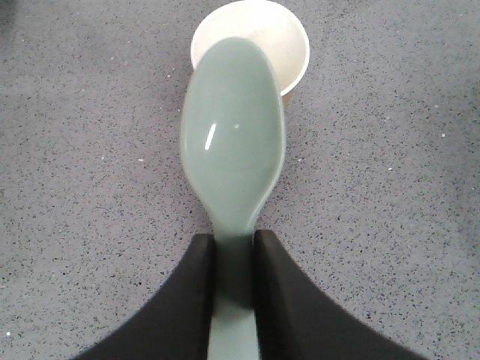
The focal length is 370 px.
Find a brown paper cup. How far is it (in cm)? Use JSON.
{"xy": [289, 40], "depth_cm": 29.6}
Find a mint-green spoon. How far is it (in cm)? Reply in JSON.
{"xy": [232, 142], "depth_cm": 13.6}
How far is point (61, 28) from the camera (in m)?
0.449
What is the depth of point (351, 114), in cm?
39.4
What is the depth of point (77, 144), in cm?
39.5
